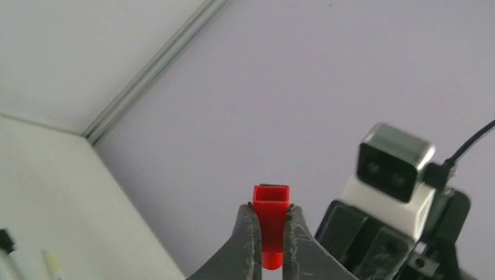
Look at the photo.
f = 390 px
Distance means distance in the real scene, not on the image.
the spot at 127,124–the spot at 71,275 distance: 425 mm
the spot at 99,55 / the spot at 227,179 distance: 338 mm
the spot at 482,81 range from camera: 645 mm
depth at the spot at 227,179: 783 mm
the spot at 99,55 distance from lens: 771 mm
the spot at 71,275 depth estimate: 518 mm
the spot at 127,124 z-depth: 885 mm
the spot at 328,197 depth from viewpoint: 707 mm
